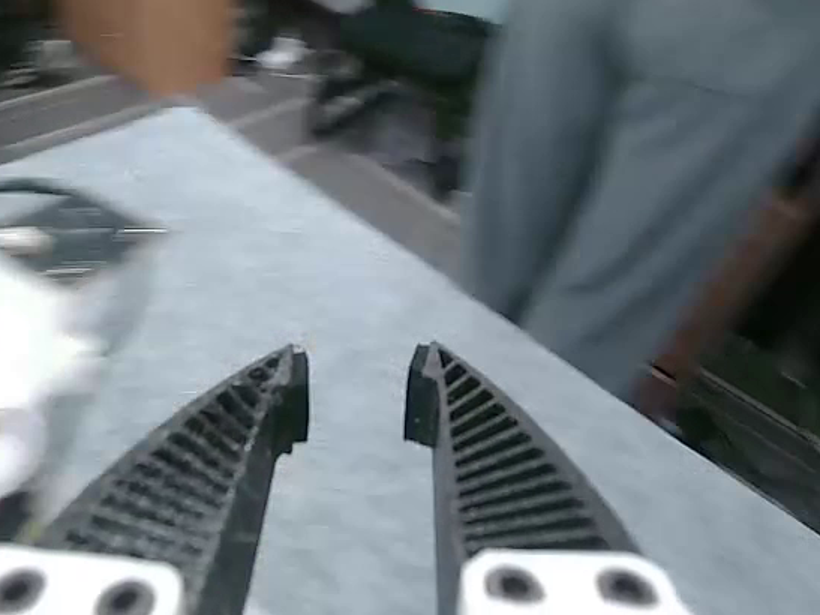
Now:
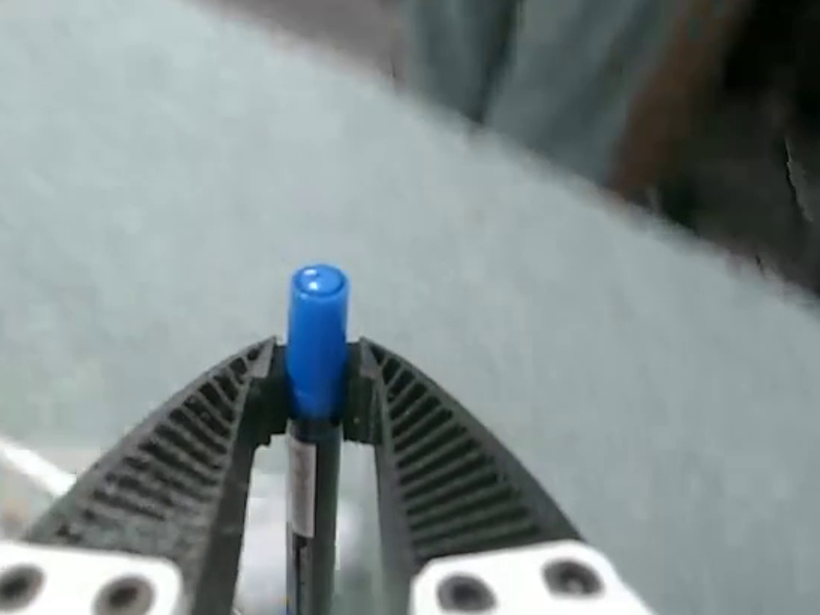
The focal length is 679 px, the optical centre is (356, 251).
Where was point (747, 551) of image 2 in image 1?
out of view
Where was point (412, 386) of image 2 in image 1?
on the gripper
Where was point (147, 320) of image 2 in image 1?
hidden
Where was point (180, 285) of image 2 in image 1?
hidden
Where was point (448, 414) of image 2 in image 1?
on the gripper
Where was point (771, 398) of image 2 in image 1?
out of view
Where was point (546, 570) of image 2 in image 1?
on the gripper
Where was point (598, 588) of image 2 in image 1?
on the gripper
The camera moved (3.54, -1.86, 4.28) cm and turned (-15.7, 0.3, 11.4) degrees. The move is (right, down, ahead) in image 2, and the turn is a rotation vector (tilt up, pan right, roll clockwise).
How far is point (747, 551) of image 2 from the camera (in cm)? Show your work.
Match in image 1: out of view, so can't triangulate
Depth by eye ~ 35.0 cm
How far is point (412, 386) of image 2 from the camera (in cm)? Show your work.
Match in image 1: it moves with the camera, so can't triangulate
Depth by eye ~ 11.7 cm
